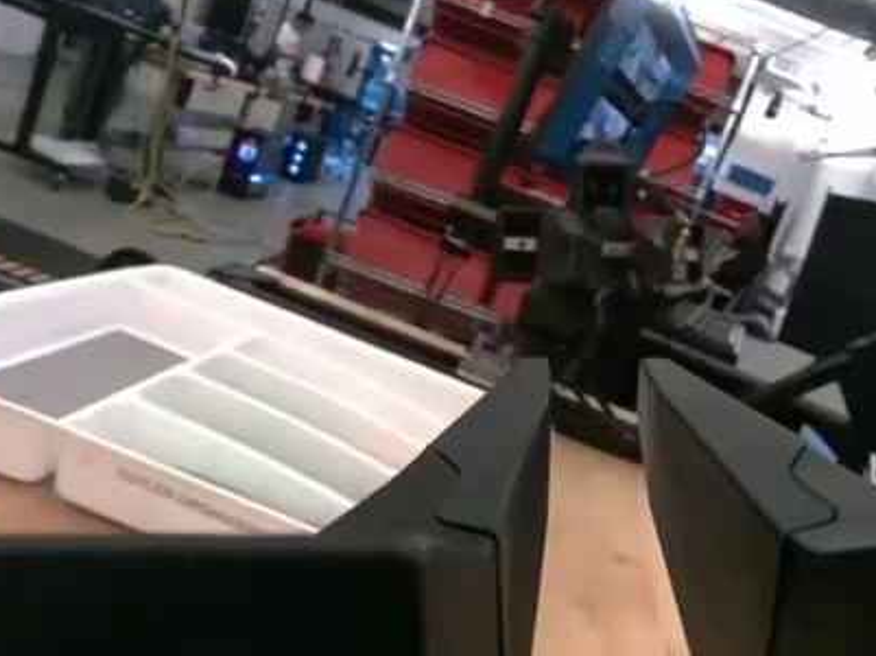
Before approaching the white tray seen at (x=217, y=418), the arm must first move 220 mm left and 194 mm down.
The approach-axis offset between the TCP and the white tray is 303 mm.
